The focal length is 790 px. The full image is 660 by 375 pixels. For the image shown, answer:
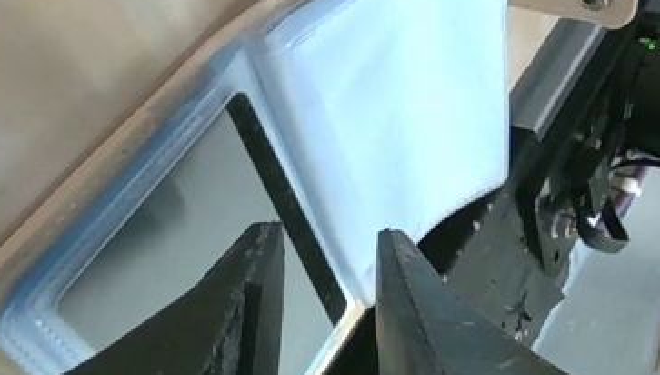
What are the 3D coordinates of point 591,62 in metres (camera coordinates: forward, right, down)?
(0.333, 0.112, -0.053)

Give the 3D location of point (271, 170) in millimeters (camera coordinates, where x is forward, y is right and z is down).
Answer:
(167, -12, -4)

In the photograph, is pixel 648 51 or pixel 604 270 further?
pixel 604 270

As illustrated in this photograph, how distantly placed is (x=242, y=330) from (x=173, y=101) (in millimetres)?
64

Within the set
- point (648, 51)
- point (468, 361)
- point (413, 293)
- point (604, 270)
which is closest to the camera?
point (468, 361)

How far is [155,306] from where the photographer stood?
15.4 centimetres

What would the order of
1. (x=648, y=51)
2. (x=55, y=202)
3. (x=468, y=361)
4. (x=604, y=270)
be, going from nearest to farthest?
(x=468, y=361), (x=55, y=202), (x=648, y=51), (x=604, y=270)

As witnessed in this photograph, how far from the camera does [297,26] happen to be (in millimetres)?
155

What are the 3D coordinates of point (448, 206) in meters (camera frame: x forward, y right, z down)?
(0.216, 0.032, 0.005)

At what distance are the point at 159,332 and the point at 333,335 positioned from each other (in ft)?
0.41

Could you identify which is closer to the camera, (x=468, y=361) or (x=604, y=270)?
(x=468, y=361)

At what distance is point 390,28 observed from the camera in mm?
166

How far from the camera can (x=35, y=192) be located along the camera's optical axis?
133 mm

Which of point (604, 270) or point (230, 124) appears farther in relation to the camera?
point (604, 270)

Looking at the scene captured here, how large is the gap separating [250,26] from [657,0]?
0.27 m

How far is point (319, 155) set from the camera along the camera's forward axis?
17.3 cm

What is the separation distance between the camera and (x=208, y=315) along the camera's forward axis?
0.10 meters

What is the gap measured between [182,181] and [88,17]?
3.5cm

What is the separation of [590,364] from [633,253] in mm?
76

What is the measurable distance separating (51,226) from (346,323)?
0.10 meters

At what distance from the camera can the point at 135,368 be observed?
81 millimetres

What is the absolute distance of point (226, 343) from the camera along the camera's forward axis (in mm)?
91

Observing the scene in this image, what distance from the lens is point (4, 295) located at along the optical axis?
0.13 meters
